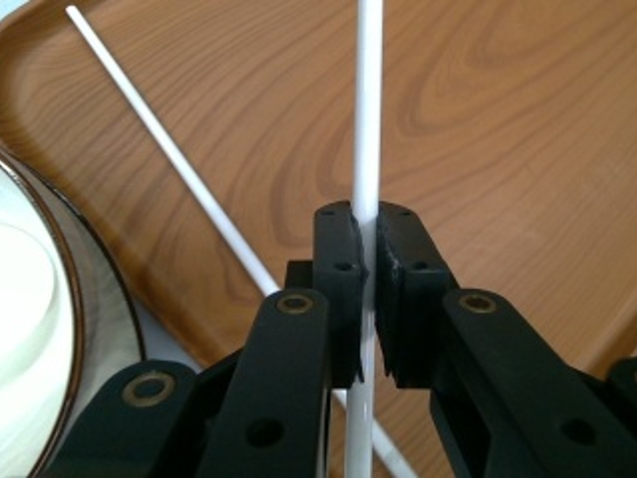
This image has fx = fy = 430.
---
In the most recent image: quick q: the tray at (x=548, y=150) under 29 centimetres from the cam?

Yes.

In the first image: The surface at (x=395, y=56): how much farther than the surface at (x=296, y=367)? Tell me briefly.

Close to 12.8 centimetres.

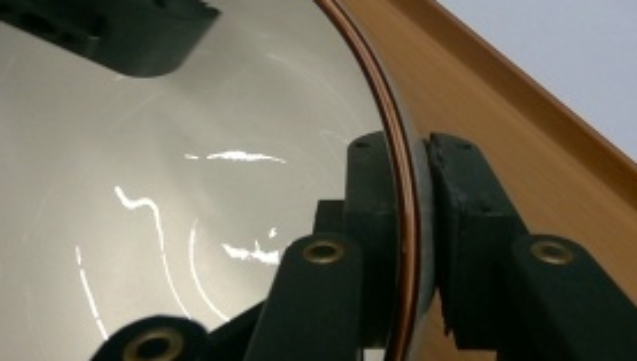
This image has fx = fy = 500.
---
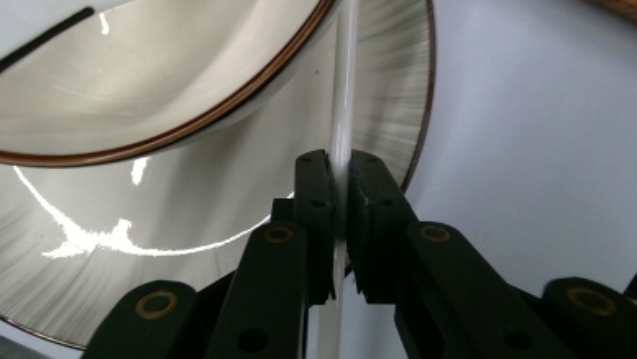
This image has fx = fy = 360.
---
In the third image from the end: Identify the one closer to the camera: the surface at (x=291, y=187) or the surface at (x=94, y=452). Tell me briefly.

The closer one is the surface at (x=94, y=452).

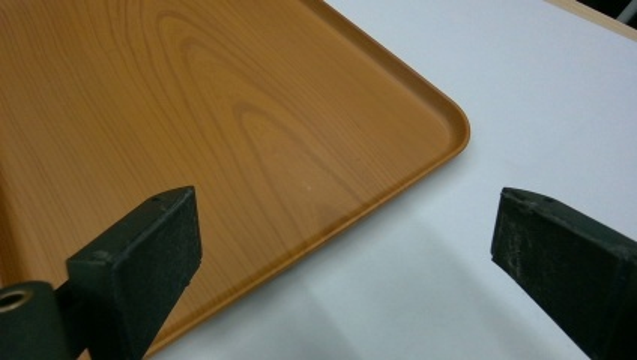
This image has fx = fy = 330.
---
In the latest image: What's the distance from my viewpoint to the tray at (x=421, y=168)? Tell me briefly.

That's 20.4 centimetres.

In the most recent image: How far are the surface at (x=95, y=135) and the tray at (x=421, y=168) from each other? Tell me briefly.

Just about 20.3 centimetres.

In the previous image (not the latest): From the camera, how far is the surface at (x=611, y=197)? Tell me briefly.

The camera is 13.1 centimetres from the surface at (x=611, y=197).

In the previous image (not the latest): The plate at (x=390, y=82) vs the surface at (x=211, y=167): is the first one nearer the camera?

Yes.

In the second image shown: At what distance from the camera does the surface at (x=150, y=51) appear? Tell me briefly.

Approximately 9.4 centimetres.

